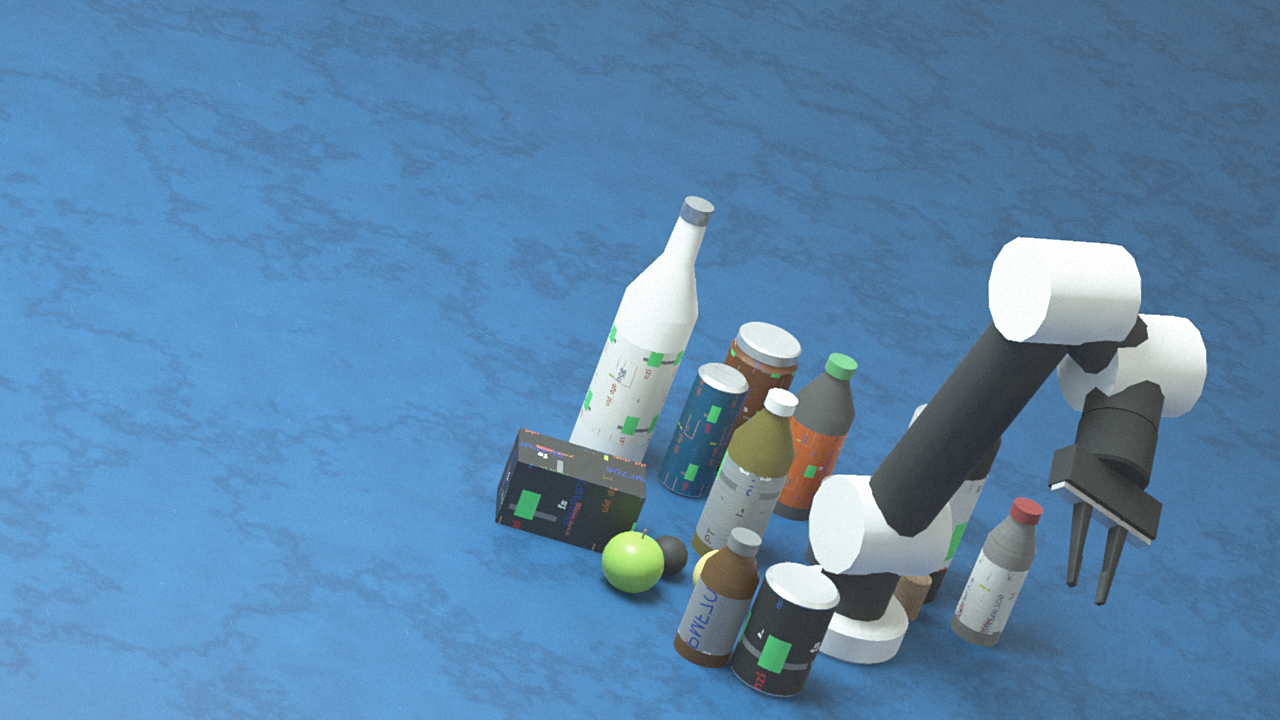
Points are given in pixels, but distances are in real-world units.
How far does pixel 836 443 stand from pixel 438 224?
0.594 metres

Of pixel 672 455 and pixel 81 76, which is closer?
pixel 672 455

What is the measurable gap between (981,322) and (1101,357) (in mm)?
999

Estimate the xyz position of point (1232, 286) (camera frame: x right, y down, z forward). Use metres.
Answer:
(0.720, -0.089, 5.453)

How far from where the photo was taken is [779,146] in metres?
5.369

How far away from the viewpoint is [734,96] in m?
5.454

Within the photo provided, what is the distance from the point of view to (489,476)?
14.570 ft

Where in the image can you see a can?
(703, 430)

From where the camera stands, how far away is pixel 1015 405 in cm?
417.9

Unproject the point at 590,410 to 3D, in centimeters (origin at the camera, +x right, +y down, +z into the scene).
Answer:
(-5.0, 5.1, 450.5)

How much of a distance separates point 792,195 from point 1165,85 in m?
0.886

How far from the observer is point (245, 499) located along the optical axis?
13.936 feet

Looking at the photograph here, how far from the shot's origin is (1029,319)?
13.372 feet

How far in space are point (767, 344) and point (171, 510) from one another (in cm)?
69.5

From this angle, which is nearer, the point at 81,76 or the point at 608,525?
the point at 608,525

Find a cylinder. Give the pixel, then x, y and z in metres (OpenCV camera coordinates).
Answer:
(912,593), at (0.270, 0.232, 4.450)

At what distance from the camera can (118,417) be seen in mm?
4302

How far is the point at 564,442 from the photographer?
14.416 feet
